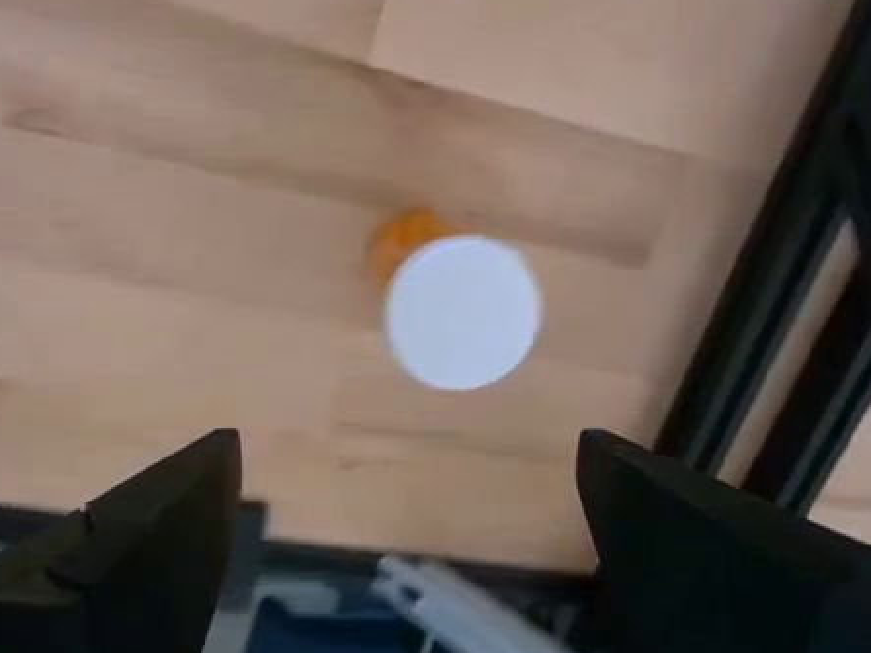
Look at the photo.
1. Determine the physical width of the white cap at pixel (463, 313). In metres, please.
about 0.044 m
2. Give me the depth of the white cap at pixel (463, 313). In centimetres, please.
about 17.9 cm
